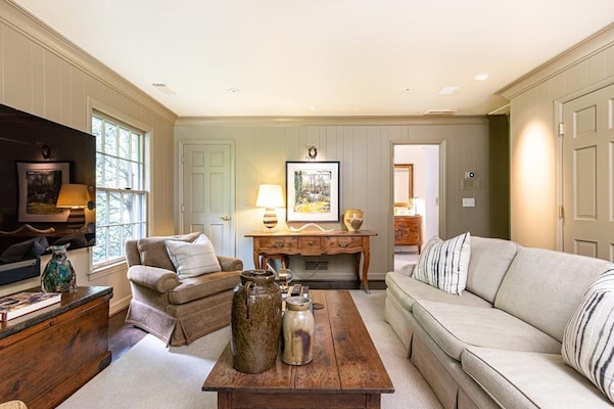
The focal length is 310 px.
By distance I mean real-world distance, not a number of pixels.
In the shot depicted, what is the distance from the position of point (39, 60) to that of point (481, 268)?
12.1 ft

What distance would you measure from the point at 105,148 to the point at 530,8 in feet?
12.4

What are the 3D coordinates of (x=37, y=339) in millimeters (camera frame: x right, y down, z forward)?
(-1427, 715, 1634)

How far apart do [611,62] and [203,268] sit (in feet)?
12.2

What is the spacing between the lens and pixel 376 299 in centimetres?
376

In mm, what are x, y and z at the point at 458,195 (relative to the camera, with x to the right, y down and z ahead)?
(2233, -131, 4634)

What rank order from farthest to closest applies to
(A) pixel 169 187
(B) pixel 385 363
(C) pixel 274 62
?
(A) pixel 169 187 > (C) pixel 274 62 > (B) pixel 385 363

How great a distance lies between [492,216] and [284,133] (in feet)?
10.9

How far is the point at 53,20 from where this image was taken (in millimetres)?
2155

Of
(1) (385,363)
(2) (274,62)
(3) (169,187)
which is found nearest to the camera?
(1) (385,363)

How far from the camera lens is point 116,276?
10.7 ft

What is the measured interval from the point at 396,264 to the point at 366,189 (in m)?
2.25

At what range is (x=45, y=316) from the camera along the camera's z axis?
1.68 meters

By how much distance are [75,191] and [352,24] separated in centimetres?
246

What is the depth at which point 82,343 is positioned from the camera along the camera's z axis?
6.39 feet

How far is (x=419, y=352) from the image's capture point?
2098 mm

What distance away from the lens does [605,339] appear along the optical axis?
3.72 ft

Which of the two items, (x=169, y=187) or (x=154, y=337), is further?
(x=169, y=187)

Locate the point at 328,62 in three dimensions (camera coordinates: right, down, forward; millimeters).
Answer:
(192, -1274, 2791)

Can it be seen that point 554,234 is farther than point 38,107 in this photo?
Yes

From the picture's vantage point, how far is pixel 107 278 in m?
3.09

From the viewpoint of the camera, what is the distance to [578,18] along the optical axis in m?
2.20

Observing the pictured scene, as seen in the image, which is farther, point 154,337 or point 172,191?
point 172,191
